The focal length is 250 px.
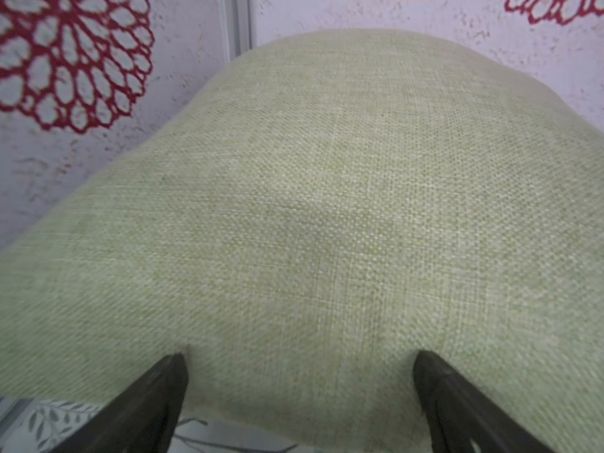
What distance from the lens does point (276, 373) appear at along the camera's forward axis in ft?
0.29

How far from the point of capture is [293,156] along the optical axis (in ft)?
0.40

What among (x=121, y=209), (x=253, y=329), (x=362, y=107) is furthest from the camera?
(x=362, y=107)

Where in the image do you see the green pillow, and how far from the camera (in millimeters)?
(355, 196), 107 millimeters

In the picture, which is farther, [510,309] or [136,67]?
[136,67]

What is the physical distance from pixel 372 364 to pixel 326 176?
0.237ft

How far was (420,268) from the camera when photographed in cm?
9.1

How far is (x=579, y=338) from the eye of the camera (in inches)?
3.09

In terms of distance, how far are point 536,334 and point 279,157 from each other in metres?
0.12

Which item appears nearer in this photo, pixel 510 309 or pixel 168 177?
pixel 510 309

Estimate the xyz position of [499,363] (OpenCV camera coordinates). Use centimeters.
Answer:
(6.3, 4.1, 8.0)

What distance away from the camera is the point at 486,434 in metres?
0.06

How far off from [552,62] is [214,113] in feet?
1.43

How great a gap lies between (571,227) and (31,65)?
33.2 cm

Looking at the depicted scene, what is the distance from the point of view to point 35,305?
0.10m

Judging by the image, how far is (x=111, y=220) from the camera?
0.378 feet

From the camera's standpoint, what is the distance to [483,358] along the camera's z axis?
8.1 cm

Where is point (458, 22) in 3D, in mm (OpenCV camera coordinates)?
(201, -244, 317)
